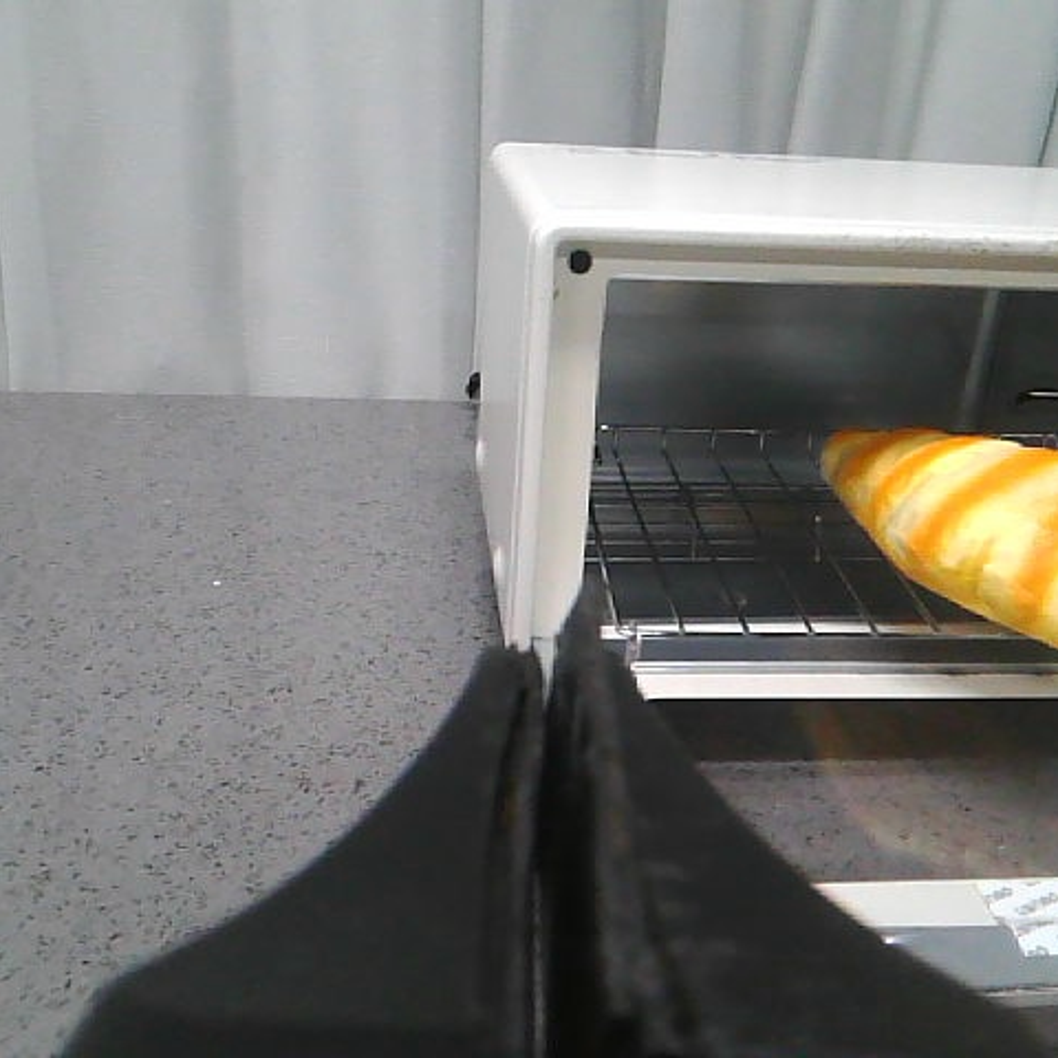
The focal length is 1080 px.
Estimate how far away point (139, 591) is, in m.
0.515
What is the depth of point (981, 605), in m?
0.383
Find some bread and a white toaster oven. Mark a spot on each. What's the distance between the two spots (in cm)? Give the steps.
Bread: pixel (997, 523), depth ≈ 38.0 cm
White toaster oven: pixel (1037, 816), depth ≈ 40.4 cm
Difference in the image plane ≈ 11.2 cm
Depth difference = 40.4 - 38.0 = 2.4 cm
Total distance = √(difference in the image plane² + depth difference²) = √(11.2² + 2.4²) = 11.5 cm
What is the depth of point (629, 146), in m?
0.716
